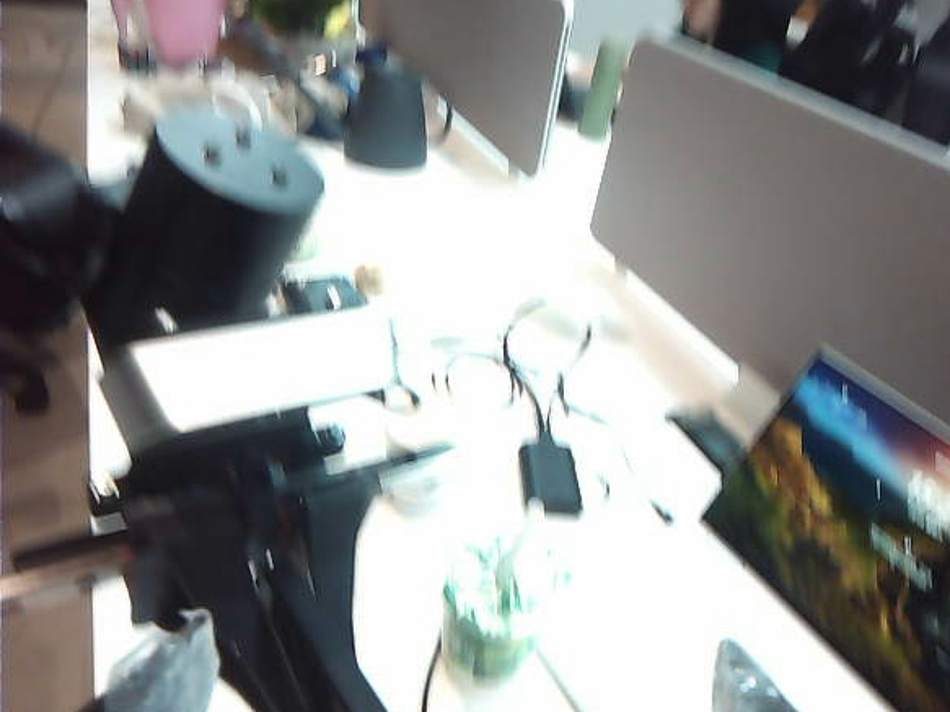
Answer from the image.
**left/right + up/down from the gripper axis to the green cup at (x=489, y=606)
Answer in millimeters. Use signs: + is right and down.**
(-23, 304)

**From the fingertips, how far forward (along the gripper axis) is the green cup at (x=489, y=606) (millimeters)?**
255

